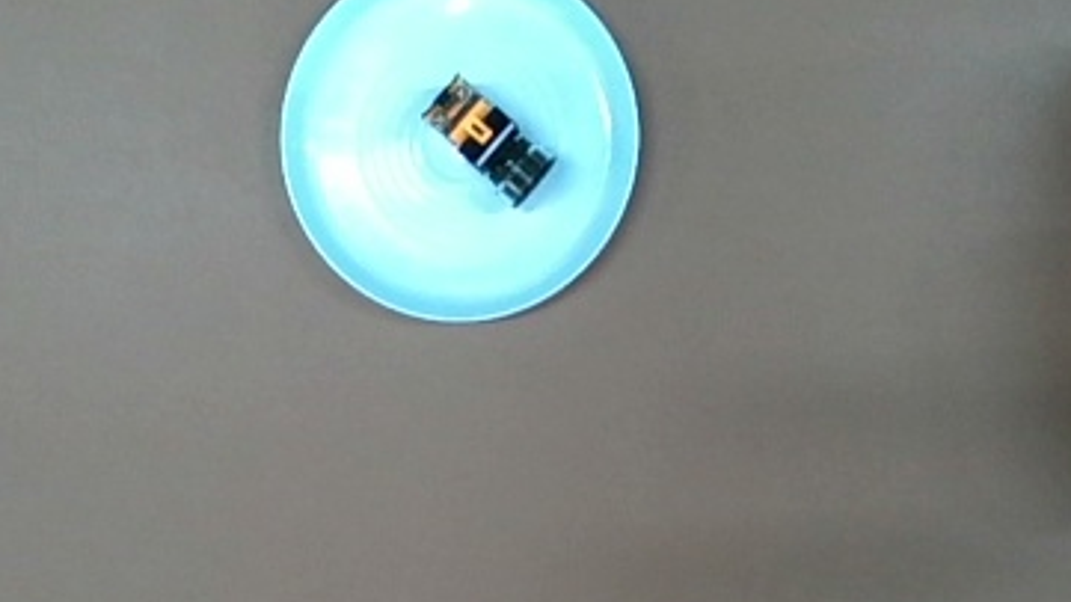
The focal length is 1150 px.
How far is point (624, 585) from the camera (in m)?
0.648
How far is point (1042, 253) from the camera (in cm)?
60.6
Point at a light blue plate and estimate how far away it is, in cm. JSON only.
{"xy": [393, 206], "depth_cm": 61.1}
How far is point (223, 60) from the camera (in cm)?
60.9
